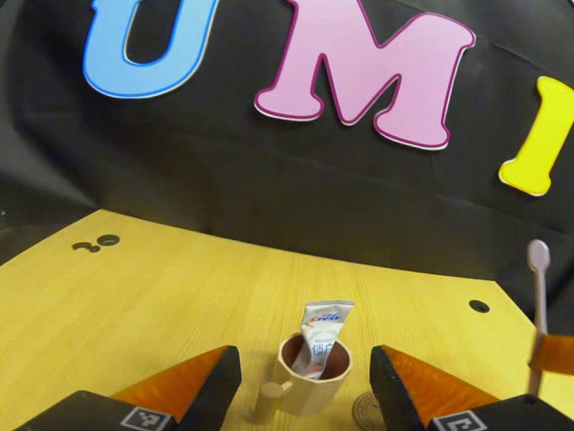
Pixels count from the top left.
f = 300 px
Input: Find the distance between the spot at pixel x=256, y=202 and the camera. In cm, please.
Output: 59.9 cm.
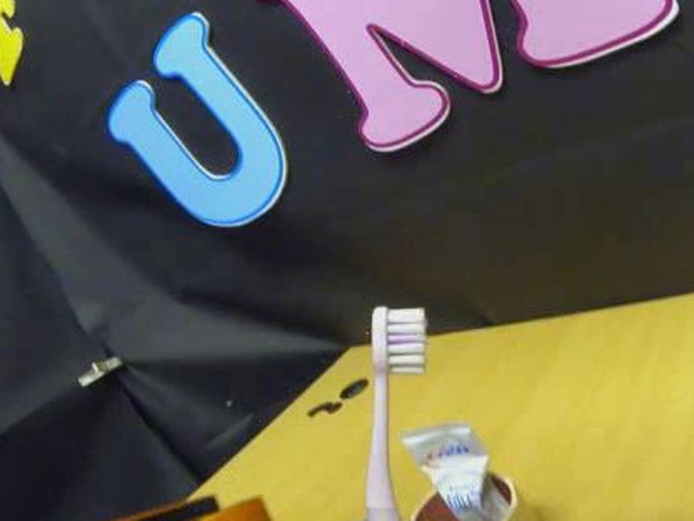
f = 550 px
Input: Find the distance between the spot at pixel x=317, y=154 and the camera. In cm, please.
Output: 63.1 cm.
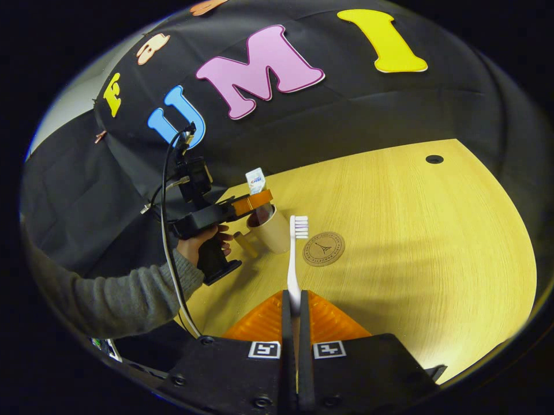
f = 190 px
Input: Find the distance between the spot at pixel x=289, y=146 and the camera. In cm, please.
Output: 64.3 cm.
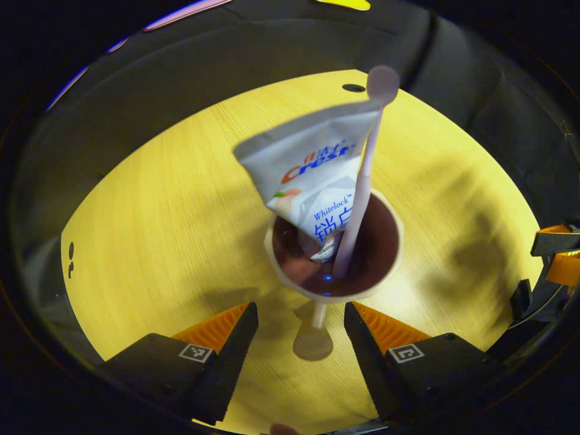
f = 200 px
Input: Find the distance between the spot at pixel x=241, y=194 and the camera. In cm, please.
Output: 24.0 cm.
